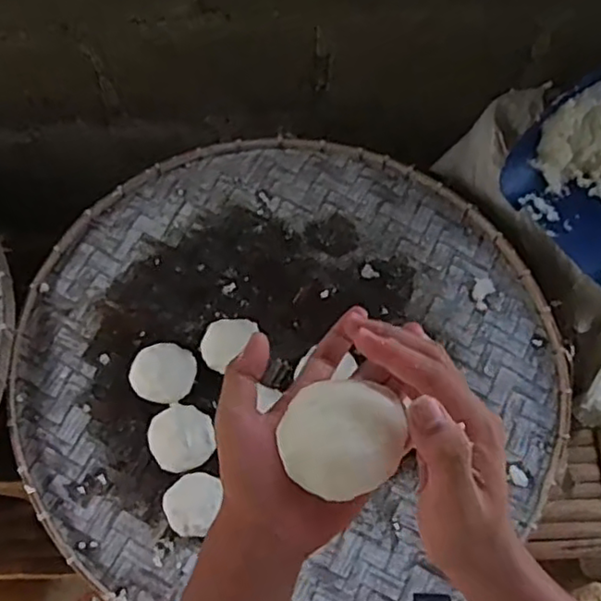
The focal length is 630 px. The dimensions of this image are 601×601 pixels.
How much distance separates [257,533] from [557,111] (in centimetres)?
83.8

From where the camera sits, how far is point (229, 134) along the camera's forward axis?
1.117m

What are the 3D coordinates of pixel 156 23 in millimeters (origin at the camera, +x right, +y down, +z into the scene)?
(-192, -353, 916)

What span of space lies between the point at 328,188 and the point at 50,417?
0.513m

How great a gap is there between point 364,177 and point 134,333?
415 millimetres

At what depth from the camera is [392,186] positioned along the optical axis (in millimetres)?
995

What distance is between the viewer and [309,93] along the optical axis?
3.459ft

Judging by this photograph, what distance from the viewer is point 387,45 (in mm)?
994

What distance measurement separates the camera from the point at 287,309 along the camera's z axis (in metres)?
0.887

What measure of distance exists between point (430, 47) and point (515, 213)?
26.8 cm

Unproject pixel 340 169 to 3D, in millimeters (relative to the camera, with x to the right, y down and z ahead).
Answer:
(59, -184, 1003)

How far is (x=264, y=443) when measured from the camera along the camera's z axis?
370 millimetres

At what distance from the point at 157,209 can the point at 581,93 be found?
2.057 ft

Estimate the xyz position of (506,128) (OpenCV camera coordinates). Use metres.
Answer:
(0.311, -0.248, 1.030)

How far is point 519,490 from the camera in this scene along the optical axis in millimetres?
771

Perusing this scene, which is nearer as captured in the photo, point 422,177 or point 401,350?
point 401,350

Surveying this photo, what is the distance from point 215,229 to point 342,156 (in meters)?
0.229

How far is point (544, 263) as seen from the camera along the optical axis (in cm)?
99.1

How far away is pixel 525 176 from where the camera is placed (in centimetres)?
100.2
